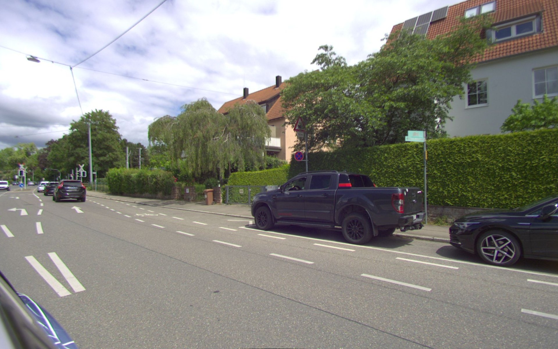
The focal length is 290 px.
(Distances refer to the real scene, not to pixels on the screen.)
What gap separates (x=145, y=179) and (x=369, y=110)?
20.3 metres

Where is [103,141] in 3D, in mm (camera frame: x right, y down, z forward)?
(-38908, -7083, 65939)

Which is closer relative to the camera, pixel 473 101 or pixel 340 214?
pixel 340 214

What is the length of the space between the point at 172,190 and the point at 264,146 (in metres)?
7.51

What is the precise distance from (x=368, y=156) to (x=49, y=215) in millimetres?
13647

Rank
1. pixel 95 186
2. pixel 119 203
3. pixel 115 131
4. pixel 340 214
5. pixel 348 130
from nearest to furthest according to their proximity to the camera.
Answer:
pixel 340 214, pixel 348 130, pixel 119 203, pixel 95 186, pixel 115 131

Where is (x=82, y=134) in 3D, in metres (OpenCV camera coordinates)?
(-42.38, -8.38, 64.02)

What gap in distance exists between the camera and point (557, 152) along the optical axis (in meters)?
7.65

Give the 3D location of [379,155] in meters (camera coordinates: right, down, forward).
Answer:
(3.94, -0.66, 10.84)

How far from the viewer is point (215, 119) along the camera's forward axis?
60.8 ft

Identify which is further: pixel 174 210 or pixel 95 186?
pixel 95 186

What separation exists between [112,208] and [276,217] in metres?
13.3

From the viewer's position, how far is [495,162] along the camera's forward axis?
8515 millimetres

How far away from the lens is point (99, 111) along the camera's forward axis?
6728 centimetres

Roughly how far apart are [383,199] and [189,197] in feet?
50.6

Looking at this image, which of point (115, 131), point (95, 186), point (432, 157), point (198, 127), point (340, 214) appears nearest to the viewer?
point (340, 214)

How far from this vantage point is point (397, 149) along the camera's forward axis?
1045 cm

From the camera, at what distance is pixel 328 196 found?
7547 millimetres

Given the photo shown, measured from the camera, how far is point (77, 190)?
21044mm

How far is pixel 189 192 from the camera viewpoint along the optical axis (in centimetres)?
1967

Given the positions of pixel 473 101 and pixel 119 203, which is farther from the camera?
pixel 119 203

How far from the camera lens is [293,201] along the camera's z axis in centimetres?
838

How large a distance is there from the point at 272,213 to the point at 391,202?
372cm
